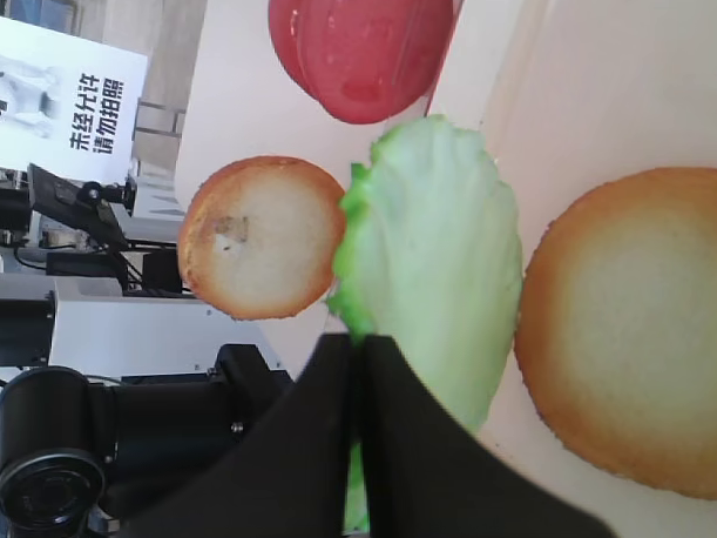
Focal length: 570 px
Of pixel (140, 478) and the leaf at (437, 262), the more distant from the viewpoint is pixel (140, 478).
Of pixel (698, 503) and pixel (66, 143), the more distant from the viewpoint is pixel (66, 143).
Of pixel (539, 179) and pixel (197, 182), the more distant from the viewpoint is pixel (197, 182).
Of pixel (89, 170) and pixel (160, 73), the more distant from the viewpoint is pixel (160, 73).
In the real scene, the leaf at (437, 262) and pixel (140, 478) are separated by 32 centimeters, point to point.
